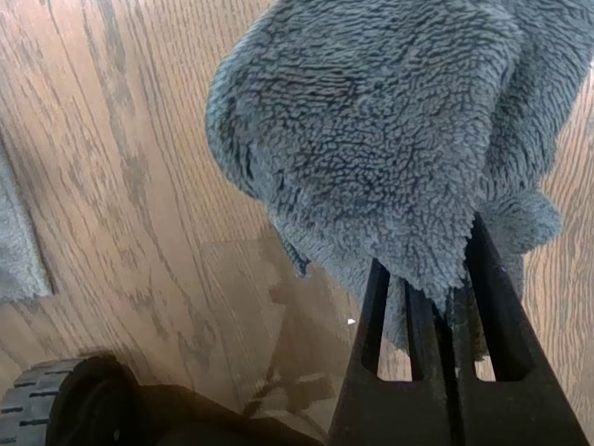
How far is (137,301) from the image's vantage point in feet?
1.791

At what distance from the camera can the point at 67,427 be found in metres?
0.486

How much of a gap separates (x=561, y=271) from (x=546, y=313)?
0.045 meters

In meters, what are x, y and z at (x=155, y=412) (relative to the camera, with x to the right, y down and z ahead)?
(-0.150, 0.206, 0.595)

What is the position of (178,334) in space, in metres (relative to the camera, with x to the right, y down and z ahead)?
(-0.116, 0.113, 0.552)

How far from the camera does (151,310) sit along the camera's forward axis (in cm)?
54.7

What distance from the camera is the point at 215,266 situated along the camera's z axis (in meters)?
0.516

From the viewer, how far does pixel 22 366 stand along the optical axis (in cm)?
59.9

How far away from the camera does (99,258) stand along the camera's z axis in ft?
1.754

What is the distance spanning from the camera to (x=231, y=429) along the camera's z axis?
1.917ft

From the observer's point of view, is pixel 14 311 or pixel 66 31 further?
pixel 14 311

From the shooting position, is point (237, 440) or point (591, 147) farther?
point (237, 440)

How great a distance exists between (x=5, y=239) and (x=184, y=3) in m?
0.281

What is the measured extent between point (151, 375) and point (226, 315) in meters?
0.115

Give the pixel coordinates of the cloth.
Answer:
(403, 103)

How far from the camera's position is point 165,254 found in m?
0.521

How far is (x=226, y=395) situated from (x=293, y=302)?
139 mm
